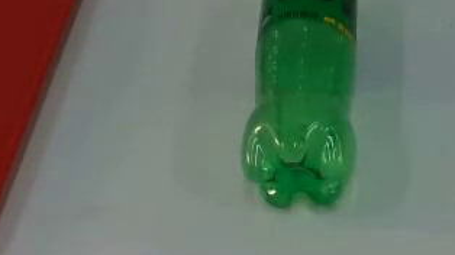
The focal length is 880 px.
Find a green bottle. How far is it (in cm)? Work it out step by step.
Position in the image: (299, 141)
Edge pixels: (256, 54), (354, 55)
Size in the image = sqrt((354 - 256)^2 + (55 - 54)^2) = 98 px
True size: about 5.5 cm
Depth = focal length * true size / size in the image = 880 * 5.5 / 98 = 49.4 cm
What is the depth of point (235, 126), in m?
0.533
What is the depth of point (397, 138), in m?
0.518
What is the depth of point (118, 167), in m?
0.517
